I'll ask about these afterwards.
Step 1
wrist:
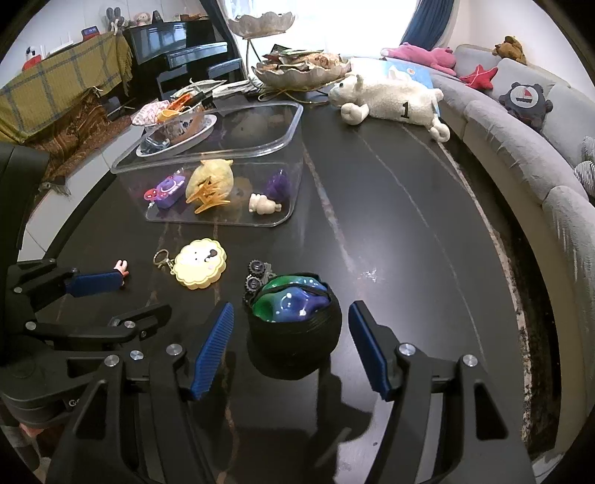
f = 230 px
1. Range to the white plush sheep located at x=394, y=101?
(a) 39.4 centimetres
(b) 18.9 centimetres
a
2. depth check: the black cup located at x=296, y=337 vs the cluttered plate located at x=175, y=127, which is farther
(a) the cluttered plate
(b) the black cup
a
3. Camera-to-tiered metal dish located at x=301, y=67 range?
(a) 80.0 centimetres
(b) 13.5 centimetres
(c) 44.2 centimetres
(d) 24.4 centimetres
c
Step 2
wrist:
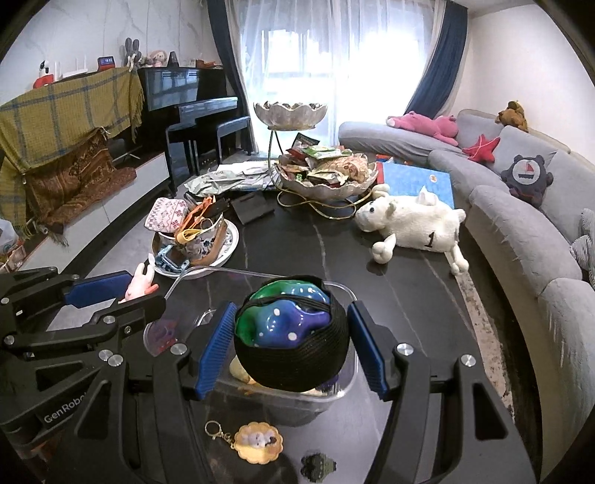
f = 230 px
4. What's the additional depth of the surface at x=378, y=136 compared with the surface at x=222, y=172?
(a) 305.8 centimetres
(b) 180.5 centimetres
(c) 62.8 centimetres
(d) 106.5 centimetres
d
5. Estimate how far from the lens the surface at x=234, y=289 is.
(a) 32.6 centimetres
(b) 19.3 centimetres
a
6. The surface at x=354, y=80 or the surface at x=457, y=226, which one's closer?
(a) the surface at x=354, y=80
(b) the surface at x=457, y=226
b
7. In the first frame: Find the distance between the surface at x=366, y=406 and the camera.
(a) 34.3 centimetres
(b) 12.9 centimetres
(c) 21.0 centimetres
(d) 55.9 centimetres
b
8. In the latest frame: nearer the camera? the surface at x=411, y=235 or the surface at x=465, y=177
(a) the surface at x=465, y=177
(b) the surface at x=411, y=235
b
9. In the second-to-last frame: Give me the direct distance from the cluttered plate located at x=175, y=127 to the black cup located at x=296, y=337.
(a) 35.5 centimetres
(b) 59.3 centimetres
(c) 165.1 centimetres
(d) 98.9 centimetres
a
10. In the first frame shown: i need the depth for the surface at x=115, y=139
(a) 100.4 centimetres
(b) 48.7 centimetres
a
